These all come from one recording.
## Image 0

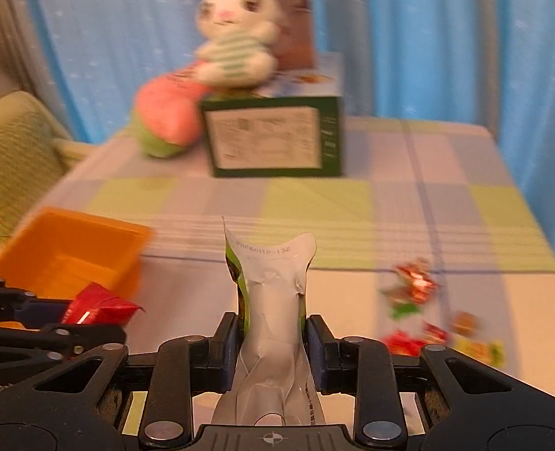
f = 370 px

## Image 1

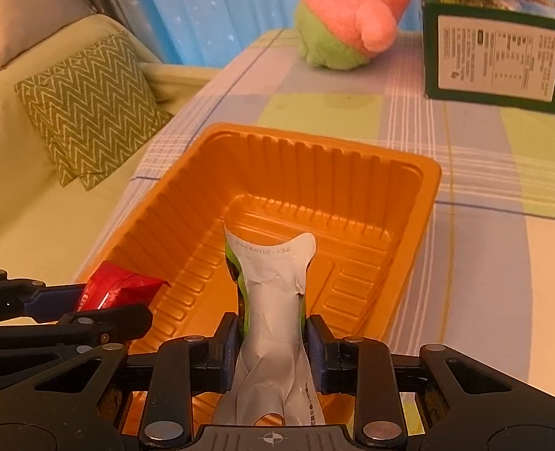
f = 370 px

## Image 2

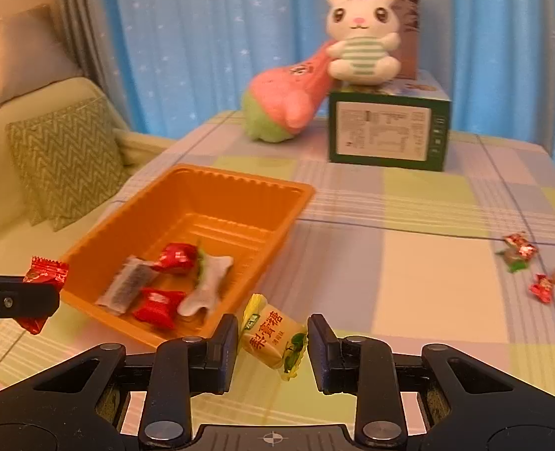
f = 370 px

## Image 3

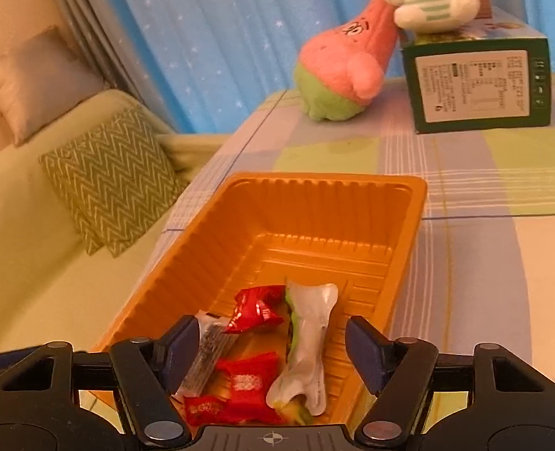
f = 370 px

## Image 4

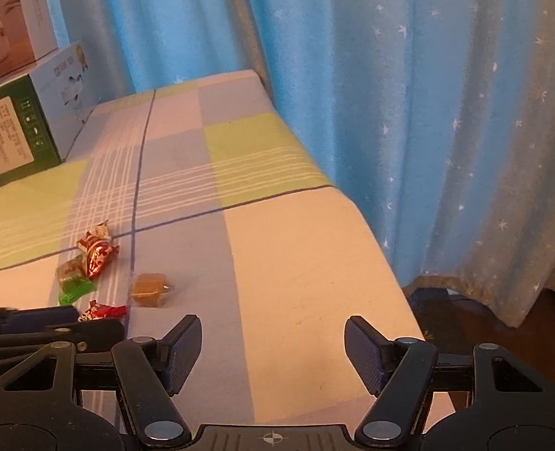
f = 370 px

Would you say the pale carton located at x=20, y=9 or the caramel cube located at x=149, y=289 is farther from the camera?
pale carton
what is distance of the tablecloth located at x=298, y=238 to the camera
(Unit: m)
0.262
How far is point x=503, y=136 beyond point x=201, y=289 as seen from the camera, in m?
0.470
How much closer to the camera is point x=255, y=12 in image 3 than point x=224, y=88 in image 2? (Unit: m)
0.261
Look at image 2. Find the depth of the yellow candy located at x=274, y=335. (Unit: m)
0.134
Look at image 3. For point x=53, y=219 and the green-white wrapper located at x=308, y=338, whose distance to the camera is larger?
point x=53, y=219
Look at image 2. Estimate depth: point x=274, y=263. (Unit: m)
0.438
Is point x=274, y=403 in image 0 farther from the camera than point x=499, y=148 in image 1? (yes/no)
no
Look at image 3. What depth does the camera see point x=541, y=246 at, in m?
0.281
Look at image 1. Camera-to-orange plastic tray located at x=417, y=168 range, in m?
0.258
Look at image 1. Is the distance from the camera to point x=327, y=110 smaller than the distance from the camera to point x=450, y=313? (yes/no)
no
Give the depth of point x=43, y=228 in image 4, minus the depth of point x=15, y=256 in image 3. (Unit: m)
-0.699
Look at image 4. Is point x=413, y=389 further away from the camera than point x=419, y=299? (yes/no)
no
